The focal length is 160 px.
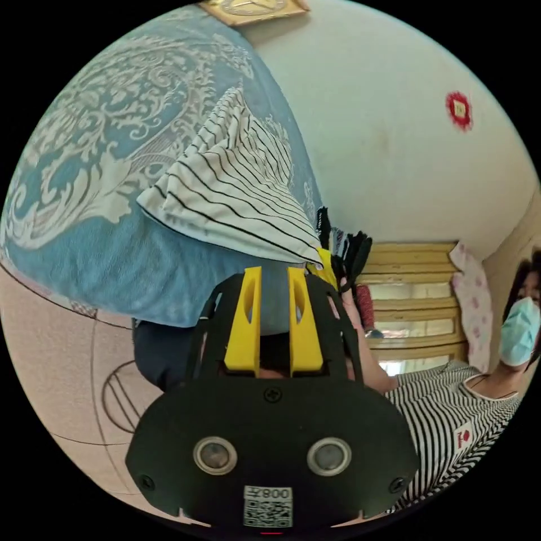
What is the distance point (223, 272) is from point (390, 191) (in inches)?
66.52

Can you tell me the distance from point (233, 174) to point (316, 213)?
109.0cm

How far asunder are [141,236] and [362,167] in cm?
150.3

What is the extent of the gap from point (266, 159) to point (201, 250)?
14.14 inches

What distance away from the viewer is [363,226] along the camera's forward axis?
170.1 centimetres

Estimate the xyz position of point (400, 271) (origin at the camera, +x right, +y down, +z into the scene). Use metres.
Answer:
(1.668, -0.043, 1.644)

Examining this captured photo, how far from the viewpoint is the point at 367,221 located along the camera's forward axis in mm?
1603

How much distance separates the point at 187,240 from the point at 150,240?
55mm

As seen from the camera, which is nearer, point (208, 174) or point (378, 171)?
point (208, 174)

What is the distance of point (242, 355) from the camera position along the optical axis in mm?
65

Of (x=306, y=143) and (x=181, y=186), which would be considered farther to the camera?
(x=306, y=143)

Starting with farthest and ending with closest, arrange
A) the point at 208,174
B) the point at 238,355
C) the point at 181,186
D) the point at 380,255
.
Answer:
the point at 380,255 > the point at 208,174 > the point at 181,186 > the point at 238,355

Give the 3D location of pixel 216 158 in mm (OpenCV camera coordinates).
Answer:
(-87, -184, 200)

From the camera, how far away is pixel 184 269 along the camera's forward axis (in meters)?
0.194

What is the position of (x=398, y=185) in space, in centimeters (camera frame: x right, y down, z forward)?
(116.6, -82.8, 102.9)

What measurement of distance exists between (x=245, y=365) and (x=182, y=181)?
0.704ft

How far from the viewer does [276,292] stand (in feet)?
1.486

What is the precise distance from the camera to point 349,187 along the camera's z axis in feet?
4.047

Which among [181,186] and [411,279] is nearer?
[181,186]

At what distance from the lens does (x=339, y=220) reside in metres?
1.693

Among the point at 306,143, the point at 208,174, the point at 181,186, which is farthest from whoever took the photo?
the point at 306,143

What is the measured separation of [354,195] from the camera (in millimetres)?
1311

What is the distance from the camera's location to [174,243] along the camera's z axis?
181mm
